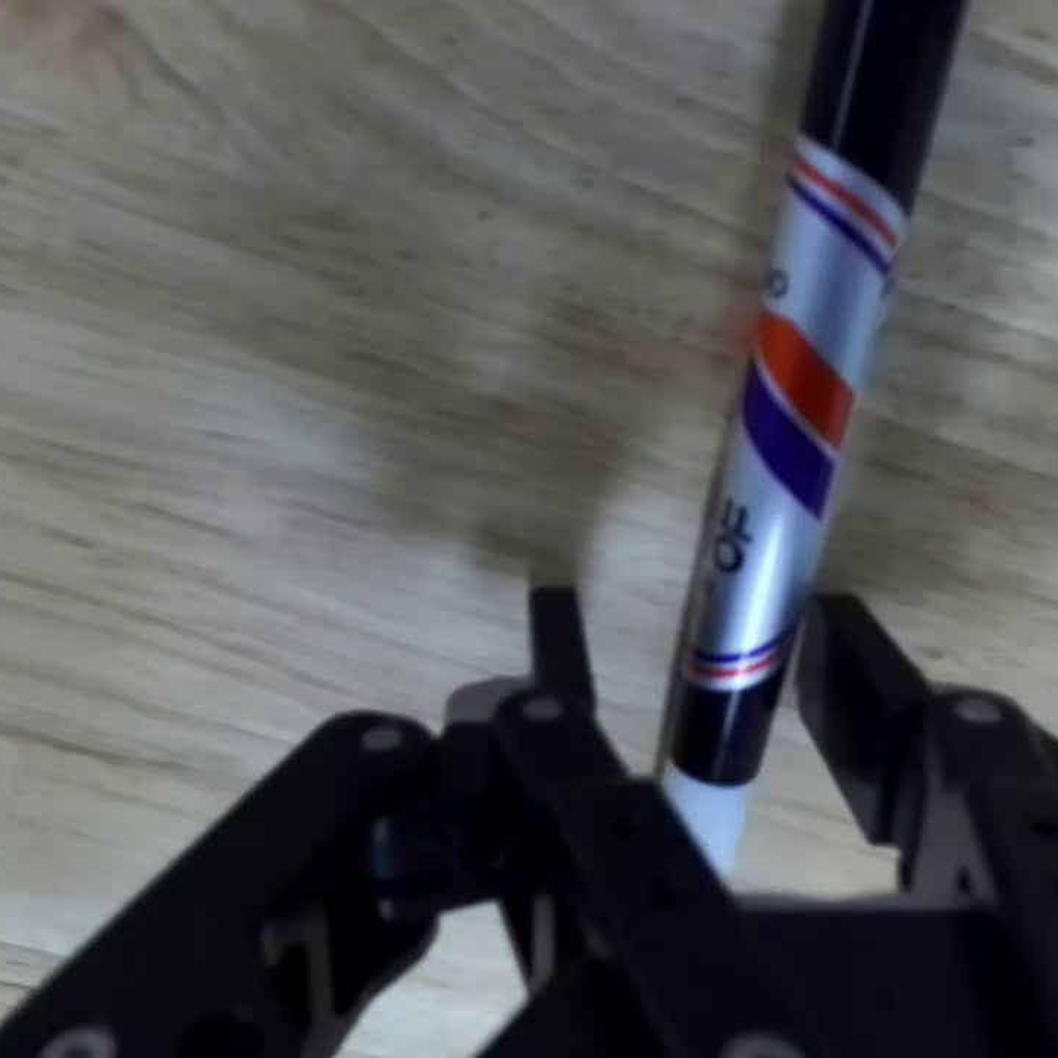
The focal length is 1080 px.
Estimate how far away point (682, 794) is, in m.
0.164
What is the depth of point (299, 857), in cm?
10.0
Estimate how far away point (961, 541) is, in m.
0.164
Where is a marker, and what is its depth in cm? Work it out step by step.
Location: (770, 479)
Edges: (736, 408), (844, 436)
Apparent size = √((844 - 736)² + (436 - 408)²) = 112 px
Real size ≈ 1.4 cm
Distance = focal length · real size / apparent size = 1080 · 1.4 / 112 = 13.5 cm
